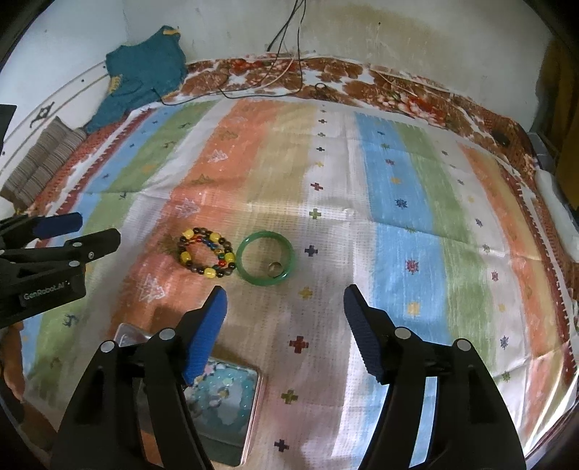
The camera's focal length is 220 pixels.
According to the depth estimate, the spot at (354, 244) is 11.1 inches from the camera.
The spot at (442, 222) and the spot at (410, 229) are 3.1 inches apart.
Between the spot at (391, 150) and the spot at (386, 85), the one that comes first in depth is the spot at (391, 150).
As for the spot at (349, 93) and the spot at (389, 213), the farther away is the spot at (349, 93).
